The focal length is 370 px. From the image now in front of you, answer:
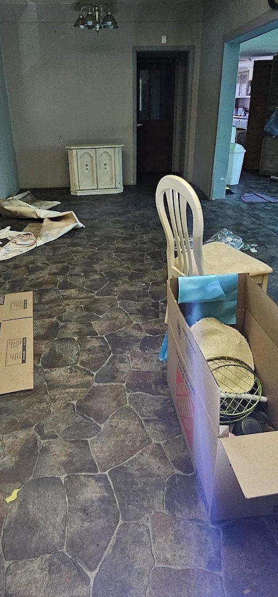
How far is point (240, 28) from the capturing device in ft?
11.9

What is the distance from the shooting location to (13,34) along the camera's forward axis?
4756 mm

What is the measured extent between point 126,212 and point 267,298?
10.9 ft

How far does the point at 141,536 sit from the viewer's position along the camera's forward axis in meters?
1.37

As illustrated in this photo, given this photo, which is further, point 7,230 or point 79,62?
point 79,62

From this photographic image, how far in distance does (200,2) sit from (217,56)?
1.06 m

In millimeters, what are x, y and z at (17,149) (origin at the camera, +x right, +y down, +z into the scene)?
(-1875, -2303, 5452)

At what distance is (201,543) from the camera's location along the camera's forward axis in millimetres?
1349

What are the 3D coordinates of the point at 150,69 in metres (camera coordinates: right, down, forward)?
(0.20, -3.90, 5.93)

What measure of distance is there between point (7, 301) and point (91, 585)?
1.85 metres

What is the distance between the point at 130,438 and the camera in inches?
66.9

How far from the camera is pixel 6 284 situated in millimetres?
2907

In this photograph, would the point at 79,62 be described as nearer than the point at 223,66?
No

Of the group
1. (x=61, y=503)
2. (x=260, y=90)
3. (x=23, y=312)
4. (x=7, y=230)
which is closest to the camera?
(x=61, y=503)

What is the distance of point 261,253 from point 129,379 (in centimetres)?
205

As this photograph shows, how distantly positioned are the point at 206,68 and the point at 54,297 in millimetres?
4099

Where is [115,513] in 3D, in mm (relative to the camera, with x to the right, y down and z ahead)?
(-86, 761, 1433)

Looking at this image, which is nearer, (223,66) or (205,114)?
(223,66)

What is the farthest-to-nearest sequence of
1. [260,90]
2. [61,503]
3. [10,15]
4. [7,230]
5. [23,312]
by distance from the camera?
1. [260,90]
2. [10,15]
3. [7,230]
4. [23,312]
5. [61,503]

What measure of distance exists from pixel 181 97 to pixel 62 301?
4.76 metres

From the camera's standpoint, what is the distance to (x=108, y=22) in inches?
158

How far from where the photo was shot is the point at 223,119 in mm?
4569

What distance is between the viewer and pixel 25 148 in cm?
547
